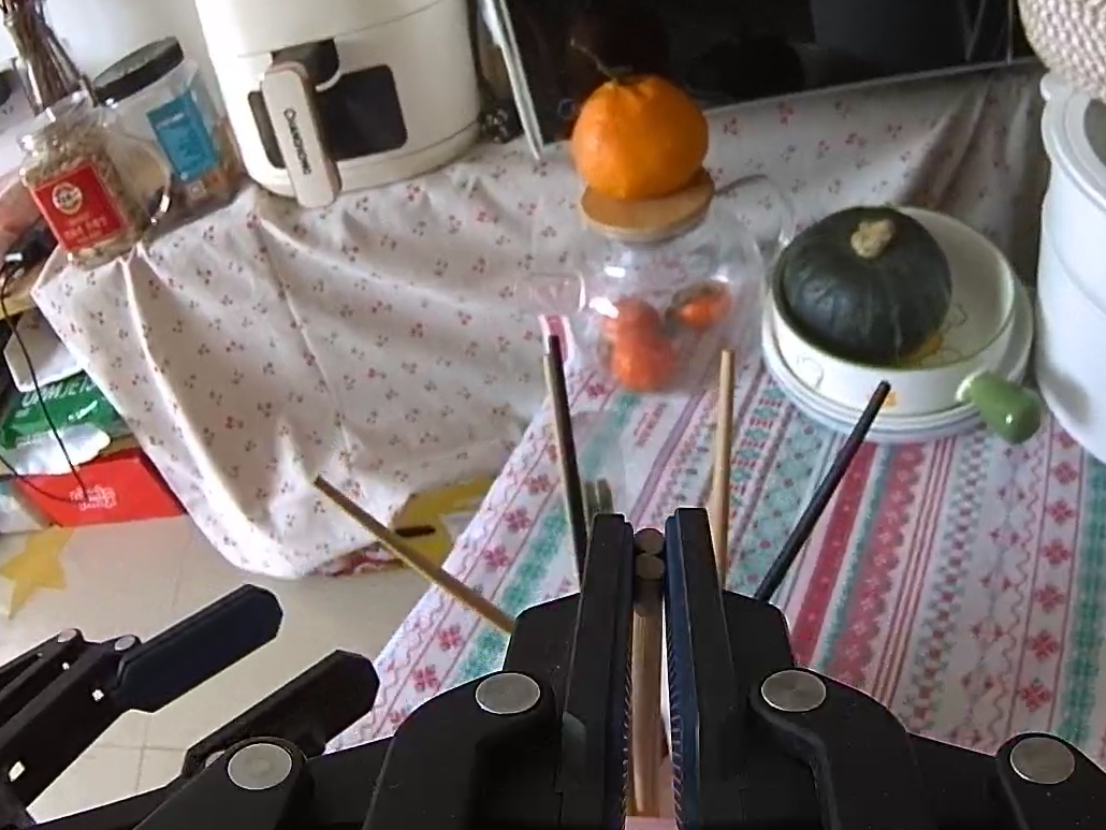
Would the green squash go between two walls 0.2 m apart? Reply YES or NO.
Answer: YES
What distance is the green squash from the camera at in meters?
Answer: Depth: 0.443 m.
